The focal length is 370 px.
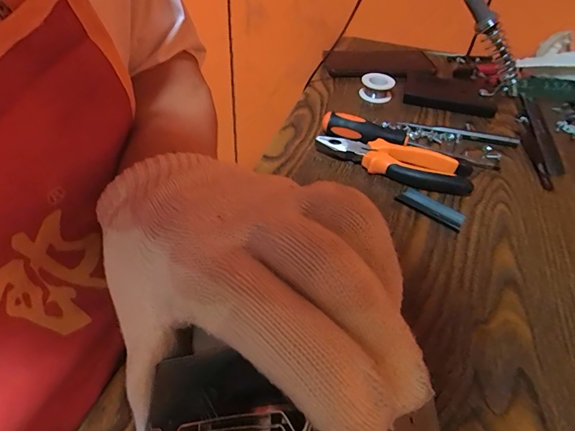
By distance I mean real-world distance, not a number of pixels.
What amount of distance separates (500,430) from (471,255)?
0.127 meters

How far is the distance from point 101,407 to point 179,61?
0.869ft

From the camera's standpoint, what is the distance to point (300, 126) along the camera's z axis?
0.430m

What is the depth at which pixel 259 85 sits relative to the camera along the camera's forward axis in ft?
2.489

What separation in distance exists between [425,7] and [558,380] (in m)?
0.448

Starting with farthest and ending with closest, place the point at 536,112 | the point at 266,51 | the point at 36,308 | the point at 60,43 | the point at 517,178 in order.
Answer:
the point at 266,51 > the point at 536,112 > the point at 517,178 > the point at 36,308 > the point at 60,43

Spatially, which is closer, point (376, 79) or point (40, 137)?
point (40, 137)

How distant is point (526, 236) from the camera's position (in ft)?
1.036

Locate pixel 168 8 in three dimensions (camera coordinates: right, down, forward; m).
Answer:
(-0.093, -0.161, 0.288)

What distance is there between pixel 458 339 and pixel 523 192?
186mm

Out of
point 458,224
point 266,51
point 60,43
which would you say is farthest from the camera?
point 266,51

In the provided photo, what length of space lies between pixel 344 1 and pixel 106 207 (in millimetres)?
567

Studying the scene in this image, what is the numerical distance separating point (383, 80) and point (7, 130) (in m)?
0.418

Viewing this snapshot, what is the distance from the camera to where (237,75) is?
0.764 metres

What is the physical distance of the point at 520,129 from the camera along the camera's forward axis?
1.371 ft

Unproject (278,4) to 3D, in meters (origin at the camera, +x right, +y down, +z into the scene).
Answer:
(-0.016, -0.373, 0.655)

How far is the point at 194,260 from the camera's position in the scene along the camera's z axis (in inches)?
4.93

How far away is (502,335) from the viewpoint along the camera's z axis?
9.99 inches

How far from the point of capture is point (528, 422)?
21.6 cm

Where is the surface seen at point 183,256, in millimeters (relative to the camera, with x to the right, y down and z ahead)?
(-36, 14, 128)

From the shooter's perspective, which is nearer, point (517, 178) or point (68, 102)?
point (68, 102)

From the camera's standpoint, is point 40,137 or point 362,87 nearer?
point 40,137

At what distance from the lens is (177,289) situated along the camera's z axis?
127 millimetres
